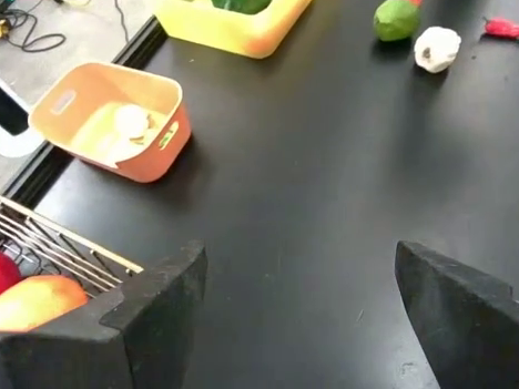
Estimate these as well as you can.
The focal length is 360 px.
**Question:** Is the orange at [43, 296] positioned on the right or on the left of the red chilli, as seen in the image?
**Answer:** left

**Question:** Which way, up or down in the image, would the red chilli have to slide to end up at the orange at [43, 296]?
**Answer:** down

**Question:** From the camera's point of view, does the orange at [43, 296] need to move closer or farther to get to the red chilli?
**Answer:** farther

